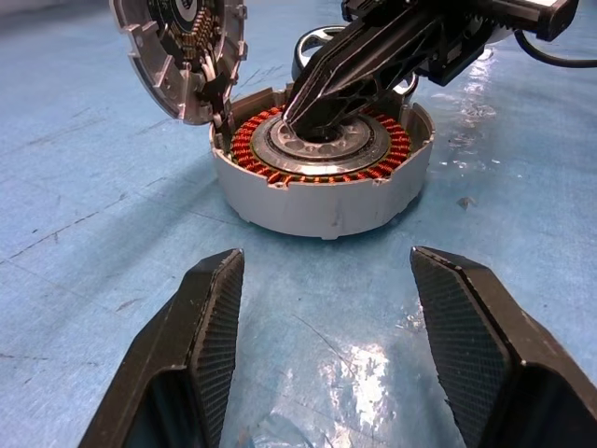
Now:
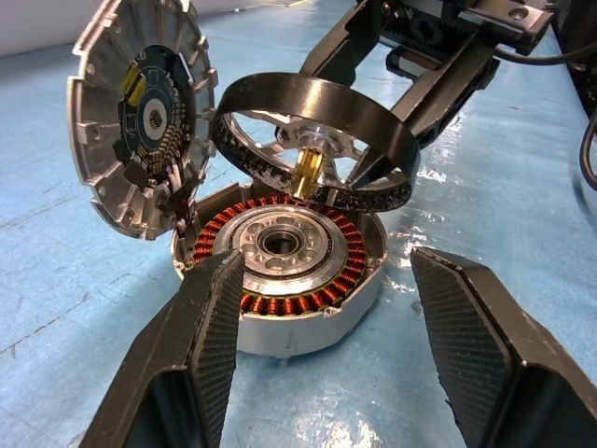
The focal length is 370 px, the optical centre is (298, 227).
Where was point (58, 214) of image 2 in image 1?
[89, 132]
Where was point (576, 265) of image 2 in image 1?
out of view
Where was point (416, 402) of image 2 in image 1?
hidden
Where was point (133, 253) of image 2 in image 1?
[168, 161]
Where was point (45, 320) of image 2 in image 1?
[84, 214]
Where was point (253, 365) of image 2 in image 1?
[297, 250]
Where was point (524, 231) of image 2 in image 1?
[572, 144]
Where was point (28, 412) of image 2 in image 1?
[75, 285]
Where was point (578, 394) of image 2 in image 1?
on the gripper
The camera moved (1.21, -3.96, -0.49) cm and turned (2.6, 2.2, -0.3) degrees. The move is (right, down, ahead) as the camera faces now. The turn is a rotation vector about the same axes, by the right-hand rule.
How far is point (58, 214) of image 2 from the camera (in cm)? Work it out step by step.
Same point in image 1: (89, 132)
Lens distortion: small
With the camera's turn undone = (89, 132) rotated by (-2.6, -2.2, 0.3) degrees = (73, 147)
Disparity in y = 147 − 214 = -67 px
Pixels from centre = 147 − 227 = -80 px
Depth = (focal length × move down − pixels from centre × move ahead) / disparity = (370 × (-3.96) − (-80) × (-0.49)) / (-67) = (-1465.2 − 39.2) / (-67) = -1504.4 / (-67) = 22.5 cm
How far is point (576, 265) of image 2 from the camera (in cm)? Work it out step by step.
Same point in image 1: out of view, so can't triangulate
Estimated depth ≈ 19.5 cm
